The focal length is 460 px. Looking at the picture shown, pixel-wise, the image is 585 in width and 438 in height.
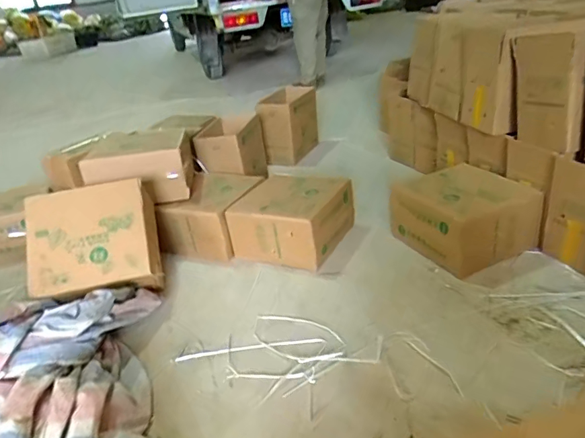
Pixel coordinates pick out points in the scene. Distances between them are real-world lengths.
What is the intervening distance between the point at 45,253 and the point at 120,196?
10.93 inches

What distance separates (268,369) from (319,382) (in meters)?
0.146

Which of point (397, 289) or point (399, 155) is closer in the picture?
point (397, 289)

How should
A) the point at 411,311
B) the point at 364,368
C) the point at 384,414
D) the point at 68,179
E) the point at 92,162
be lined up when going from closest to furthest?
the point at 384,414, the point at 364,368, the point at 411,311, the point at 92,162, the point at 68,179

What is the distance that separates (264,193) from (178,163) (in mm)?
379

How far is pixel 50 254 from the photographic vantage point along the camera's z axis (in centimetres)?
136.5

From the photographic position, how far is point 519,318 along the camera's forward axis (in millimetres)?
1275

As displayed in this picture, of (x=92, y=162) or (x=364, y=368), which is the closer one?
(x=364, y=368)

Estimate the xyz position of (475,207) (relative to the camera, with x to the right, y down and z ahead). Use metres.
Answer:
(0.587, -0.036, 1.471)

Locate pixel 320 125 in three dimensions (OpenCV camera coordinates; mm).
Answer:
(169, -568, 2769)

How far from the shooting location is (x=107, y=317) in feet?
4.203

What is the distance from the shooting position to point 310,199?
5.450 feet

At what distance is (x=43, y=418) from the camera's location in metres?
0.945

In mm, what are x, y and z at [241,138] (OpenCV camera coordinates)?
(-238, -372, 2121)

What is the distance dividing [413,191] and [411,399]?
2.237 ft

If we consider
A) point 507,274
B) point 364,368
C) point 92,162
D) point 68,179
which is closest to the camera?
point 364,368

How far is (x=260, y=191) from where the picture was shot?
1.906m

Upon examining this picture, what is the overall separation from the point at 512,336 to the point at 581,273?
14.44 inches

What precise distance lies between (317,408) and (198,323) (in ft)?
1.804

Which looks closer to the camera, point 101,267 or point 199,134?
point 101,267

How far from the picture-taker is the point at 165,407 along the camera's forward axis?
1118mm

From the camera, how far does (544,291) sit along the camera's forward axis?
4.433 ft

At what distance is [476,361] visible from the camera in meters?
1.152
